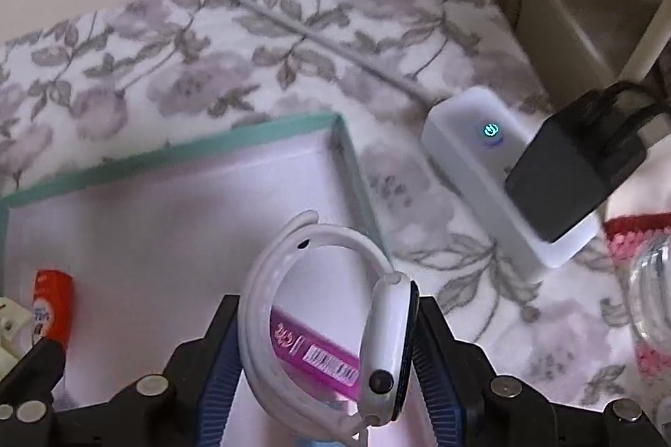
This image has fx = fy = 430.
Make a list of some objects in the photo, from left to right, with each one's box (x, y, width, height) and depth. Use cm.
1. red tube: [32, 269, 42, 82]; 19.9 cm
2. pink packet: [270, 308, 90, 92]; 18.9 cm
3. black power adapter: [505, 90, 142, 153]; 14.7 cm

